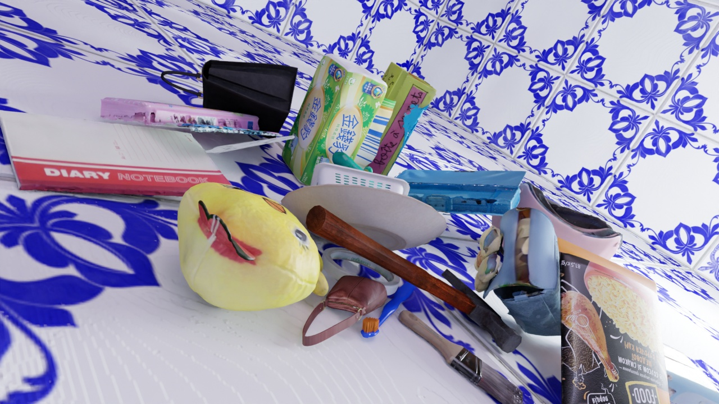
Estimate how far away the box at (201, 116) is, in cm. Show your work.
Opposite edges: (100, 111), (277, 133)
Real size ≈ 24.5 cm
Size in pixels = √((277 - 100)² + (133 - 111)²) = 178 px
Focal length ≈ 520 px
Distance = focal length · real size / size in pixels = 520 · 24.5 / 178 = 71.6 cm
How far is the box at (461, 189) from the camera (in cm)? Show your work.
Opposite edges: (396, 177), (522, 179)
Real size ≈ 21.4 cm
Size in pixels = √((522 - 396)² + (179 - 177)²) = 126 px
Distance = focal length · real size / size in pixels = 520 · 21.4 / 126 = 88.3 cm
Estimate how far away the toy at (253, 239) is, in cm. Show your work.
Opposite edges: (179, 257), (321, 257)
Real size ≈ 12.7 cm
Size in pixels = 321 - 179 = 142 px
Distance = focal length · real size / size in pixels = 520 · 12.7 / 142 = 46.5 cm
